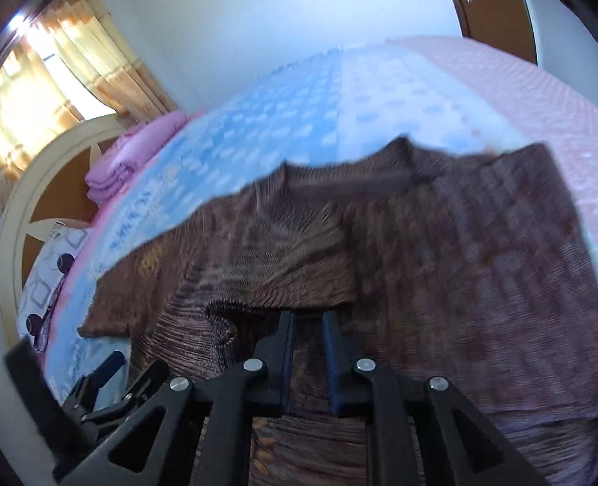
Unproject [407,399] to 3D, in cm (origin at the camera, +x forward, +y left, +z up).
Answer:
(5.7, -3.3, -4.7)

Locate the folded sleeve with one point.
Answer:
[287,260]

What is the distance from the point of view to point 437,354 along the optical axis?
9.5 cm

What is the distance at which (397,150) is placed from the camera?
0.613ft

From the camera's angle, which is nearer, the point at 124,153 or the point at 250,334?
the point at 250,334

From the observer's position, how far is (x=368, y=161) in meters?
0.210

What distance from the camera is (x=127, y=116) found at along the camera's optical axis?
1135 mm

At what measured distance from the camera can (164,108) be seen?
1.446 metres

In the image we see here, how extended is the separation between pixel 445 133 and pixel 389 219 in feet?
0.472

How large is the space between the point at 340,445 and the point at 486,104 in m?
0.395

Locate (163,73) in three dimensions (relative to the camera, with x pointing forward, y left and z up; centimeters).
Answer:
(147.3, 119.0, 149.9)

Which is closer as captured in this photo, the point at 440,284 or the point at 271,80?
the point at 440,284

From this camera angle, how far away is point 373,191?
0.176 meters

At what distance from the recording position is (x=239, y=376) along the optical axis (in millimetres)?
66

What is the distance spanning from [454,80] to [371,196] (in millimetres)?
351

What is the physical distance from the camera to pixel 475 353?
85 millimetres

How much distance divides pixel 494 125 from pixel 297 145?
25.1 centimetres

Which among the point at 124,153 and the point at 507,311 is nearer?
the point at 507,311
